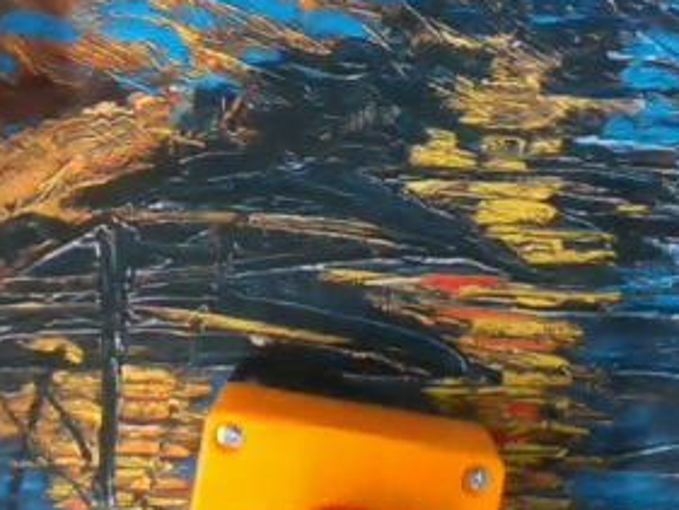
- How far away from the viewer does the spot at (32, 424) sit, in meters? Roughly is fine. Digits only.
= 0.34
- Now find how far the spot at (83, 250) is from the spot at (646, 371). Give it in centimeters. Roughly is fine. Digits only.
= 18
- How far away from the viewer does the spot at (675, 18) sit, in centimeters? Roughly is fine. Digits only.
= 33
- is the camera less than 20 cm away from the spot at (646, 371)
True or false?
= false
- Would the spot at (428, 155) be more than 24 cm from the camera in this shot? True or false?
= true
